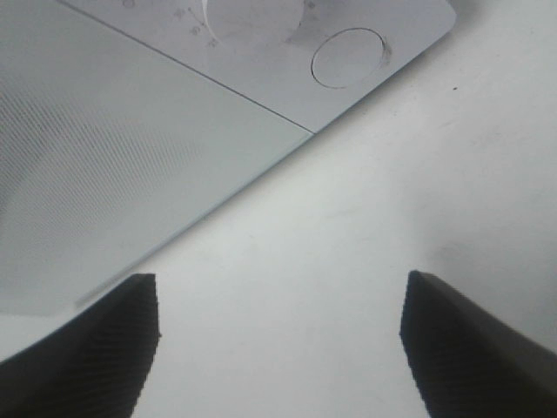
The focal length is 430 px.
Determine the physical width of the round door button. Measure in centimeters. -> 3.5 centimetres
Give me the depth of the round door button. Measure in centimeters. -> 21.4 centimetres
